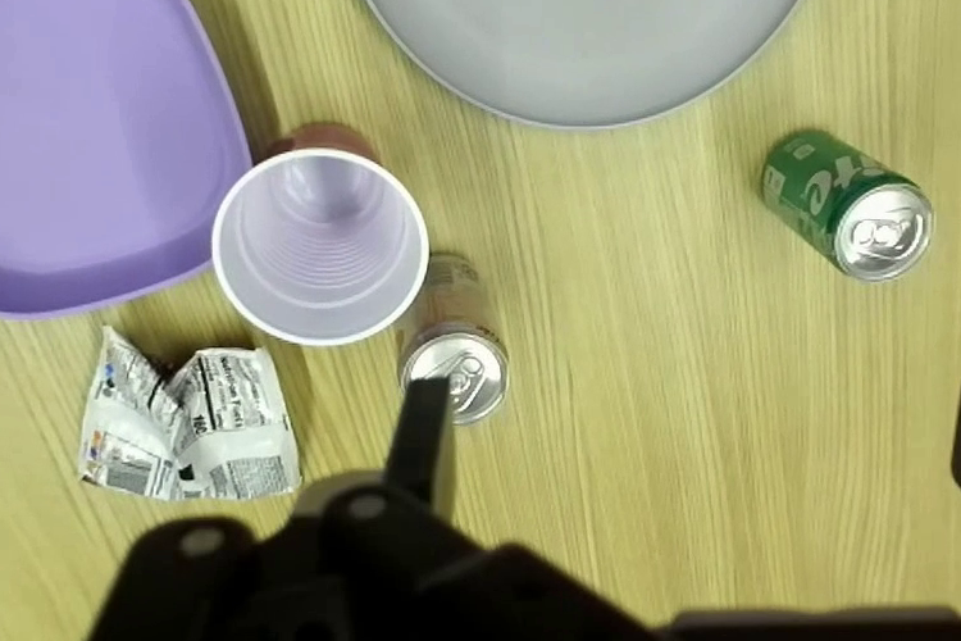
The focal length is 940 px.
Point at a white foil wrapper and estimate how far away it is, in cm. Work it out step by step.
Pixel: (188, 440)
Endpoints: (86, 406), (294, 437)
Size in pixels = sqrt((294 - 86)**2 + (437 - 406)**2) = 210 px
Actual size ~ 11.8 cm
Depth = focal length * actual size / size in pixels = 940 * 11.8 / 210 = 52.8 cm
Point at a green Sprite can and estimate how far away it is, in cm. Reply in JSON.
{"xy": [855, 207], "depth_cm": 46.6}
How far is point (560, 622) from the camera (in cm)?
8.5
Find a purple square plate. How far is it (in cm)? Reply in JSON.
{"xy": [23, 104], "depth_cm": 47.1}
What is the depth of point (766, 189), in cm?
54.8
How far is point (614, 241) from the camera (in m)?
0.56
